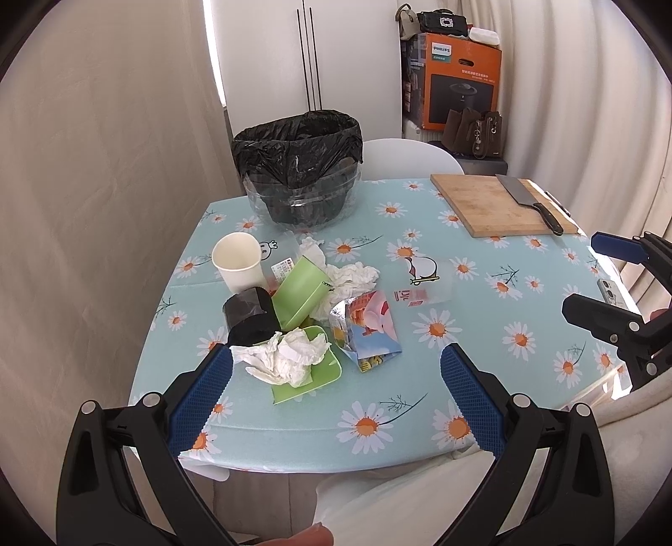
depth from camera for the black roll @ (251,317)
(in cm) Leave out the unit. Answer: 27.9
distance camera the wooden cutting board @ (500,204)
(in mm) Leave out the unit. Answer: 503
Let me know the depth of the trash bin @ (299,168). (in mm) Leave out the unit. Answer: 374
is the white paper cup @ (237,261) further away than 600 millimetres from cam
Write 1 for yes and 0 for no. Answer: 0
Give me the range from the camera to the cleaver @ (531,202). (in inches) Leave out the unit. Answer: 19.5
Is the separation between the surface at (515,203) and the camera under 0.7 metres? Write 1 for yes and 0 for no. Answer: 1
